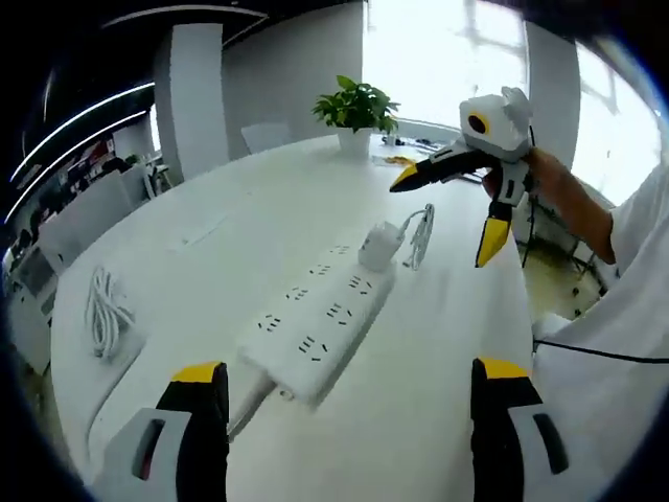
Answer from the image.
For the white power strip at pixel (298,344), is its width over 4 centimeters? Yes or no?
Yes.
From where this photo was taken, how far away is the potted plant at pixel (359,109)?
69.9 centimeters.
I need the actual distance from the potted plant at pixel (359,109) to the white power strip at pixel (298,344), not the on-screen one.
83.9 centimeters.
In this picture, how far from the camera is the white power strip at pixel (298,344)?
17.5 centimeters.
